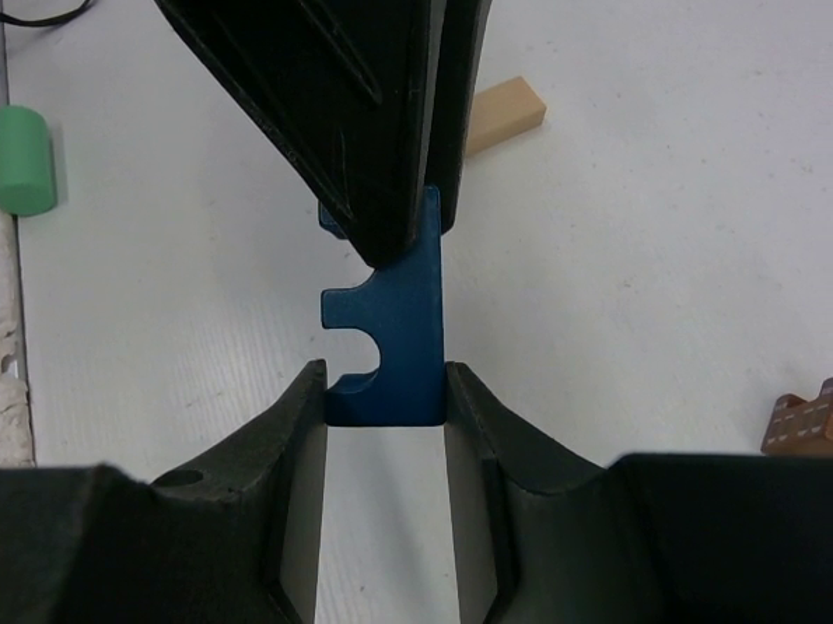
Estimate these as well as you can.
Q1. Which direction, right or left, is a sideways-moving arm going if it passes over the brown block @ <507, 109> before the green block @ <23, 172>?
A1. left

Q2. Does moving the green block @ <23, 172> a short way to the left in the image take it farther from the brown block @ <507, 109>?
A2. yes

